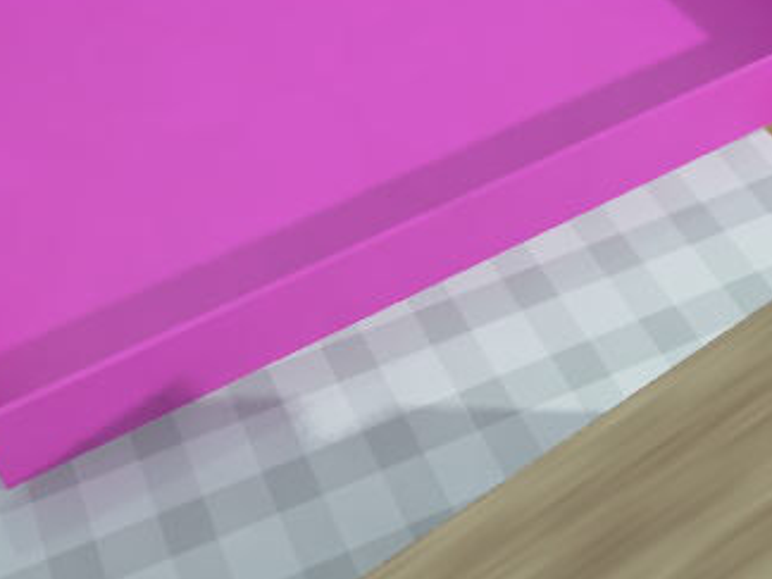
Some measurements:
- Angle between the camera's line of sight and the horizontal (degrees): 56°
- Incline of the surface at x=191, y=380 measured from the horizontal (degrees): 90°
